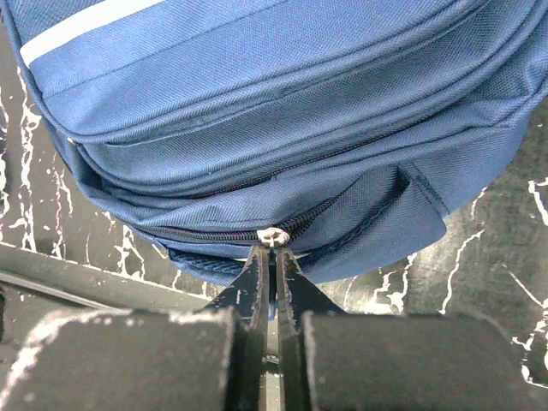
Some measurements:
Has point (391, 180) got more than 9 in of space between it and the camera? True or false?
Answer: False.
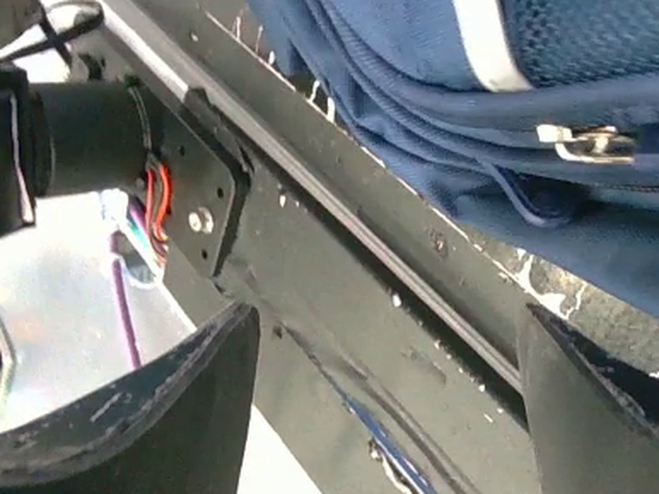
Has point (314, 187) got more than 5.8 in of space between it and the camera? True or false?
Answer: True.
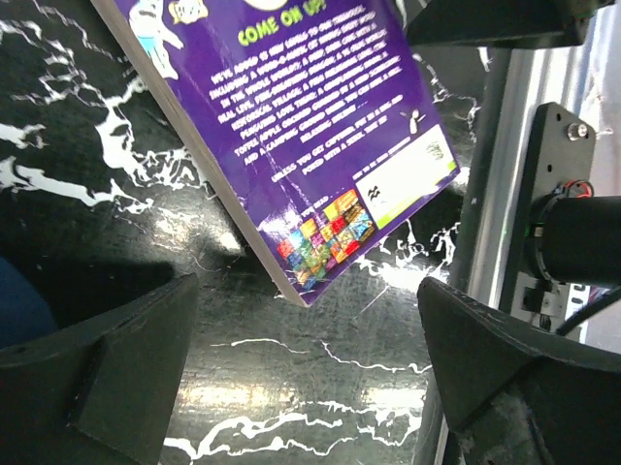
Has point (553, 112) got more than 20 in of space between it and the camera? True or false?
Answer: False.
